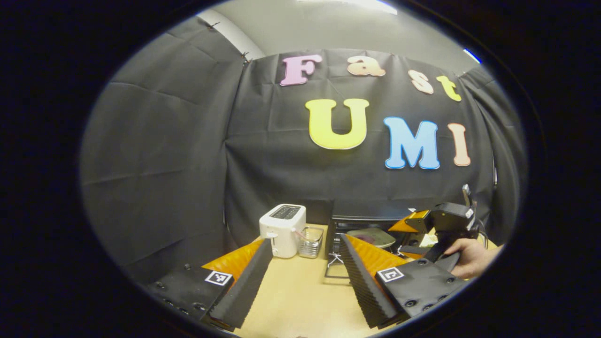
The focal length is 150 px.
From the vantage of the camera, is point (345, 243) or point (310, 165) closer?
point (345, 243)

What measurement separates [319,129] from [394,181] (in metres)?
0.520

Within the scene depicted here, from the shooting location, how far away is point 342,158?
30.31 inches

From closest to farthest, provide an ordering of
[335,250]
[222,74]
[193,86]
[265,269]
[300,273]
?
[265,269] → [300,273] → [335,250] → [193,86] → [222,74]

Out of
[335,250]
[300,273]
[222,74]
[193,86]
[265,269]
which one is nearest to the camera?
[265,269]

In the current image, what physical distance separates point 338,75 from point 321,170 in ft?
2.347

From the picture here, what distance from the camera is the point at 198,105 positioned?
0.628 m

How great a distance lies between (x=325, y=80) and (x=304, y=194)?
2.673 ft

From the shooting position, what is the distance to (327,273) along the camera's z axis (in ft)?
1.242

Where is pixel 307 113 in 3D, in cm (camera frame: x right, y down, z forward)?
(3.8, -37.5, 79.7)

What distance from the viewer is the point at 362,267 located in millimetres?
79

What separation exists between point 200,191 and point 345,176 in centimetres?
77.4

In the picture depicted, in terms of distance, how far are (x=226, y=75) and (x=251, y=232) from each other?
1298mm

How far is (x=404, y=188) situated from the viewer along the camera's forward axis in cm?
68.1

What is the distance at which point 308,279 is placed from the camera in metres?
0.361

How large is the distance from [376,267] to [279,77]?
3.836ft

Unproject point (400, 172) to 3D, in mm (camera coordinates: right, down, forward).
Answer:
(540, 3, 689)

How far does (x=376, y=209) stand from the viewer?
511 millimetres

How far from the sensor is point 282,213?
1.802 ft

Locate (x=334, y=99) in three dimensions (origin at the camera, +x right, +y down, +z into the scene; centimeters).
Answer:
(19.2, -47.5, 77.2)

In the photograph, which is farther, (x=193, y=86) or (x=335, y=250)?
(x=193, y=86)

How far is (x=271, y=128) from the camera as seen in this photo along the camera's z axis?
0.843 metres

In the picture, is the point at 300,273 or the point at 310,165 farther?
the point at 310,165
